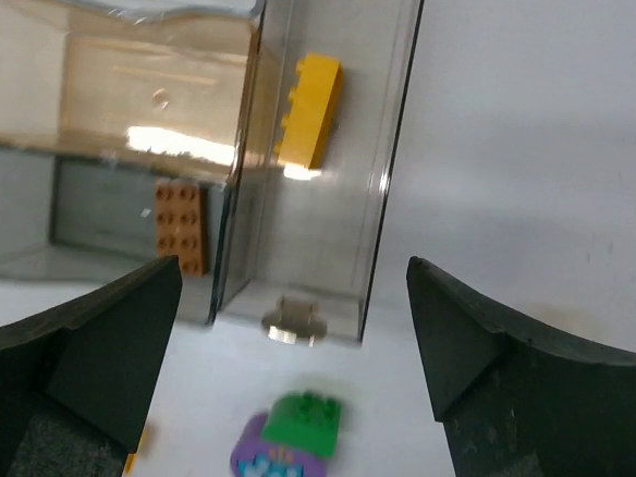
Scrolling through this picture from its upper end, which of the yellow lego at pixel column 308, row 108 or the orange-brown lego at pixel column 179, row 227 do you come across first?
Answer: The yellow lego
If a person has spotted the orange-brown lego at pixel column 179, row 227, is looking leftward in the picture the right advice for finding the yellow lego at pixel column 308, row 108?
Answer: No
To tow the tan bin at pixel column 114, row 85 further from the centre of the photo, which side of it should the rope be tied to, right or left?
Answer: Left
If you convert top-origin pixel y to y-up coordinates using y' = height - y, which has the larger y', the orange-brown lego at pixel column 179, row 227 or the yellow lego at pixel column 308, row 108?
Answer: The yellow lego
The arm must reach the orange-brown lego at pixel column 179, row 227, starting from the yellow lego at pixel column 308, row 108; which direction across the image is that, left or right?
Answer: Left
